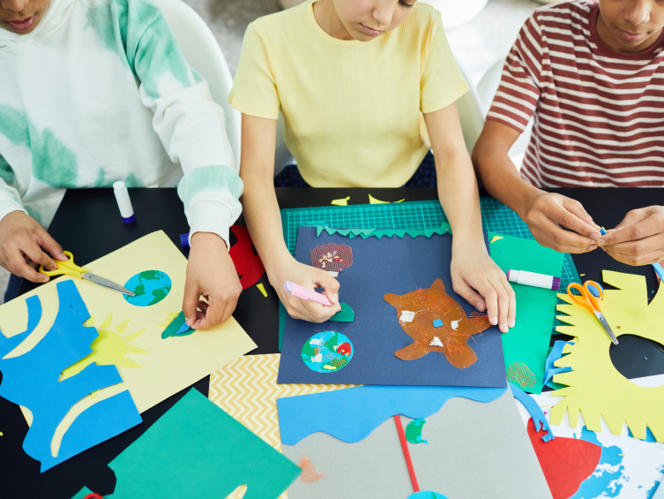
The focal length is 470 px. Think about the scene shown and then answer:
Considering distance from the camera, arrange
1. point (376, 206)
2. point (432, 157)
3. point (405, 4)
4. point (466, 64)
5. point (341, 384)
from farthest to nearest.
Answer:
point (466, 64), point (432, 157), point (376, 206), point (405, 4), point (341, 384)

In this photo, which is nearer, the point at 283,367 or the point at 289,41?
the point at 283,367

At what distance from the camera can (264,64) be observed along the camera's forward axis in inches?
37.6

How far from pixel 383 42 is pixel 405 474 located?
81 centimetres

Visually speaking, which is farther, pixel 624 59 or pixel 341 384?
pixel 624 59

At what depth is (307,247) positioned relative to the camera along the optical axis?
0.85 meters

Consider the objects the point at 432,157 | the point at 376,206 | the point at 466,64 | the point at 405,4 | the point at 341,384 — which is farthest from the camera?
the point at 466,64

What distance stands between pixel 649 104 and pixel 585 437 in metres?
0.79

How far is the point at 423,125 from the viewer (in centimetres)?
114

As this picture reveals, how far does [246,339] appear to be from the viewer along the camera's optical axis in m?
0.71

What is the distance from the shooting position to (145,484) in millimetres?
565

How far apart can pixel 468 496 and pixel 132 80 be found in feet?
3.04

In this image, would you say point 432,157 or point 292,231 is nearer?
point 292,231

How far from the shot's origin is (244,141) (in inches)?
37.5

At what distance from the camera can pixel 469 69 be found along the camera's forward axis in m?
2.63

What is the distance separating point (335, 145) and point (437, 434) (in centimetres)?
68

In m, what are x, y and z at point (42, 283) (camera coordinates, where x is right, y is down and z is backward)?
(-0.49, 0.06, -0.79)

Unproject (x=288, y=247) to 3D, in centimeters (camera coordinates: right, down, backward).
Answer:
(-8, 0, -85)

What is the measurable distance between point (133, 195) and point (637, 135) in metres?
1.11

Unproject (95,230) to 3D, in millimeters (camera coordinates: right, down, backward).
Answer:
(-446, -37, -884)

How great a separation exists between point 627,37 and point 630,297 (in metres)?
0.52

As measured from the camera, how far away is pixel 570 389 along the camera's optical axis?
644 millimetres

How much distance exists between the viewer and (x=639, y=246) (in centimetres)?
75
